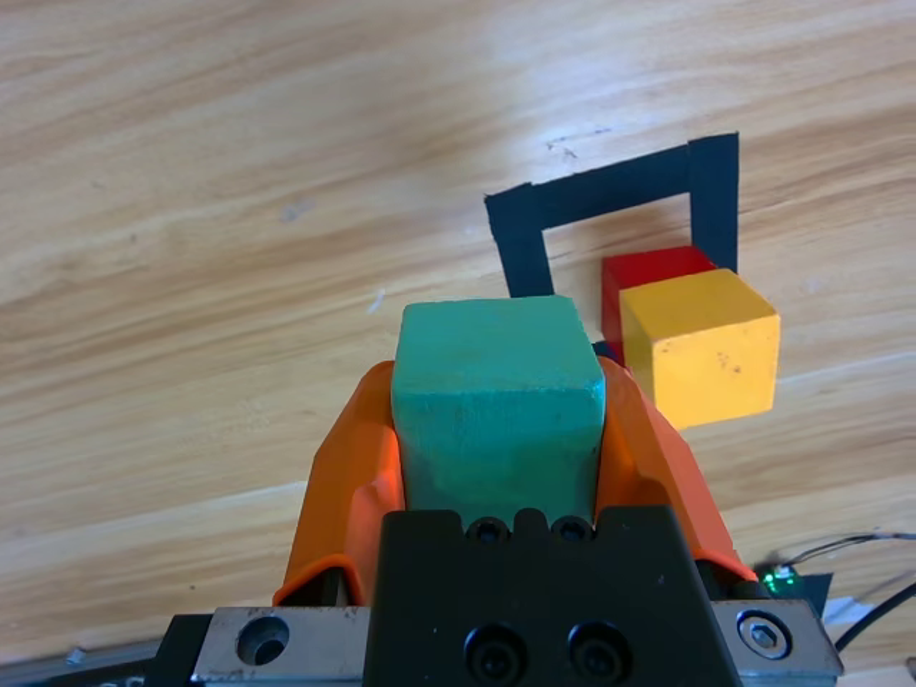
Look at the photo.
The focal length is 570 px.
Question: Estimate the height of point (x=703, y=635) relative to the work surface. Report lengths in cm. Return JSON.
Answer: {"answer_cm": 19.4}

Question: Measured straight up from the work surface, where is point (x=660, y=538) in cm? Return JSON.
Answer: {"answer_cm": 18.1}

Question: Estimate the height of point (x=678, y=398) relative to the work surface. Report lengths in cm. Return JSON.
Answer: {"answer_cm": 7.9}

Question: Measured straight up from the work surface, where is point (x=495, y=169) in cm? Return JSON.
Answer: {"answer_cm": 0.0}

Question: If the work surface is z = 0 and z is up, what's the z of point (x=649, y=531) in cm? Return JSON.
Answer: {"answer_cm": 18.0}

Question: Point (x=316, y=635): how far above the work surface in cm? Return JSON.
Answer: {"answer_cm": 18.7}

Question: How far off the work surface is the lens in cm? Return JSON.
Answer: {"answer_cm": 22.9}

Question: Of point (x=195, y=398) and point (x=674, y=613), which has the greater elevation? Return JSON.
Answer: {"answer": "point (x=674, y=613)"}

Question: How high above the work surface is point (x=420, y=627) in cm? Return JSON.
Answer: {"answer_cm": 19.2}

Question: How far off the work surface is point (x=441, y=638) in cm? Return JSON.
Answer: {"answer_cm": 19.3}

